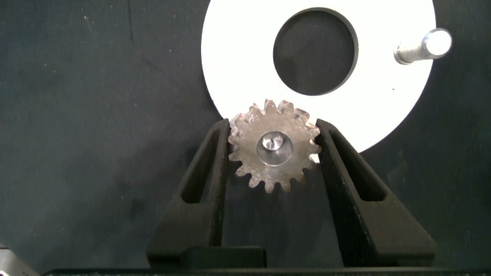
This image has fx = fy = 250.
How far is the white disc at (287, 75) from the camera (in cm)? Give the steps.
Physical size ≈ 13.5 cm
Edges: (204, 75), (428, 75)
Apparent size = 428 - 204 = 224 px
Depth = focal length × physical size / apparent size = 250 × 13.5 / 224 = 15.1 cm
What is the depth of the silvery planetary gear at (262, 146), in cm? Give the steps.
Physical size ≈ 3.7 cm
Edges: (232, 146), (319, 146)
Apparent size = 319 - 232 = 87 px
Depth = focal length × physical size / apparent size = 250 × 3.7 / 87 = 10.6 cm
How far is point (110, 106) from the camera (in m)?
0.17
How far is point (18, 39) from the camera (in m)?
0.16
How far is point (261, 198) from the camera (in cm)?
17.8
